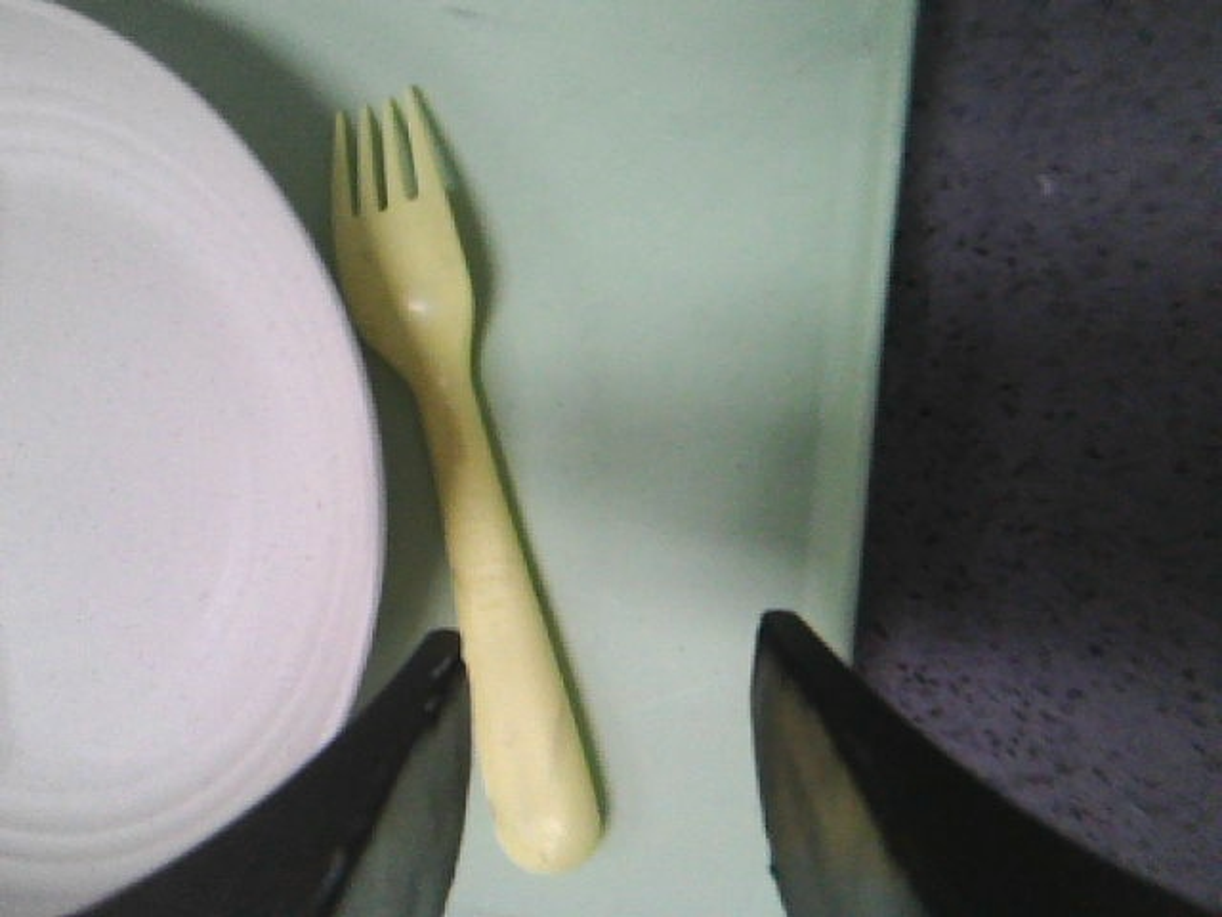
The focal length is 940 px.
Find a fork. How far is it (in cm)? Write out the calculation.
Location: (405, 277)
Opposite edges: (363, 111), (553, 872)
Size in pixels = sqrt((553 - 363)**2 + (872 - 111)**2) = 784 px
Physical size ~ 15.9 cm
Distance = focal length * physical size / size in pixels = 940 * 15.9 / 784 = 19.1 cm
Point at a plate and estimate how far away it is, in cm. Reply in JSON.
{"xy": [193, 478], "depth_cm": 20.1}
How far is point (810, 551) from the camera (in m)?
0.179
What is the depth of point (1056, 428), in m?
0.172
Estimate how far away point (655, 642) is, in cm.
18.8
